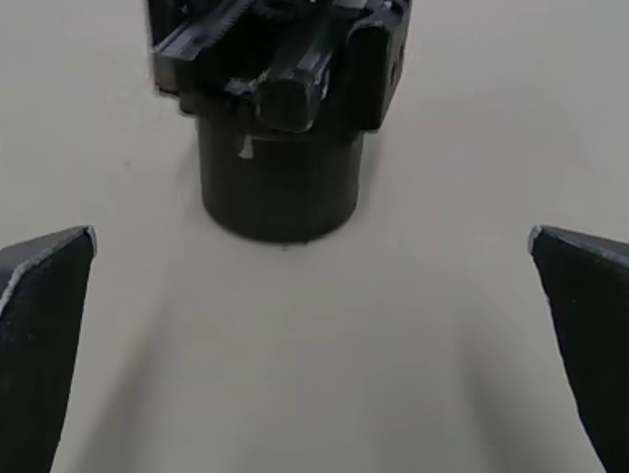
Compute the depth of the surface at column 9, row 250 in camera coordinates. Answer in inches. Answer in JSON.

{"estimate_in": 3.3}

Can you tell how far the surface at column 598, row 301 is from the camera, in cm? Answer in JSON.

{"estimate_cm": 8.7}

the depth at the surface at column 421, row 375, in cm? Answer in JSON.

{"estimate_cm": 15.0}

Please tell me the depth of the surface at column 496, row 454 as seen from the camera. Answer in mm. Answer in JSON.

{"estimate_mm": 136}

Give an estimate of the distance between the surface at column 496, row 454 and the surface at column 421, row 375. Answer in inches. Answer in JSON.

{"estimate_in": 0.9}

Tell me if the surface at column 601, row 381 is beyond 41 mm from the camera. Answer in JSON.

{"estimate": true}

